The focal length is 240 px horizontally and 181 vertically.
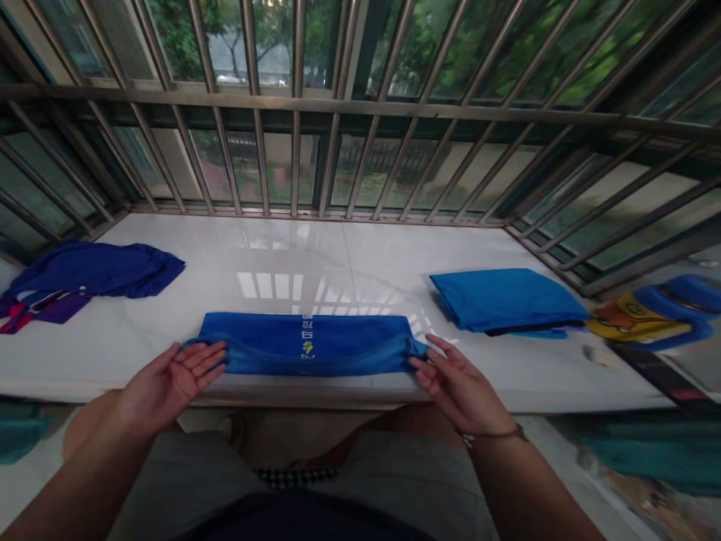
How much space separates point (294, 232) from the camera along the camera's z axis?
0.918 meters

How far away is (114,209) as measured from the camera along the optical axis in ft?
2.043

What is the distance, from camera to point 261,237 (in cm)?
90.8

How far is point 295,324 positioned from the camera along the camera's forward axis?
50.6cm

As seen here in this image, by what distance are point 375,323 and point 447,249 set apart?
2.207ft

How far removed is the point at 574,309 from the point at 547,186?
2.028 feet

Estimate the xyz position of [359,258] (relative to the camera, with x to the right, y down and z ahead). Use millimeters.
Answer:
(-16, -69, 1050)

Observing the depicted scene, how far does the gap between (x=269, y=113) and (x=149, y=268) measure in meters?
0.618

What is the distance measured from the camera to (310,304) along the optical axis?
198.5cm

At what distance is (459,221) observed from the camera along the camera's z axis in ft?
3.278

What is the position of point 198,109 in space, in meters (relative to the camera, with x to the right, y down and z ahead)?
(-0.416, -0.556, 0.510)

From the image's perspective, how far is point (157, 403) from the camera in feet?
0.891

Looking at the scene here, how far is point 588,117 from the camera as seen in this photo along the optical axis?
0.666 meters

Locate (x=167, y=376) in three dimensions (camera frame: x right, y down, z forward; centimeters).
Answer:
(-28.6, 21.2, 30.5)

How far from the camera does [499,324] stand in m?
0.573

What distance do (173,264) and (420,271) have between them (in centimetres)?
96.3

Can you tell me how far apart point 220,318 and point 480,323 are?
0.551 meters
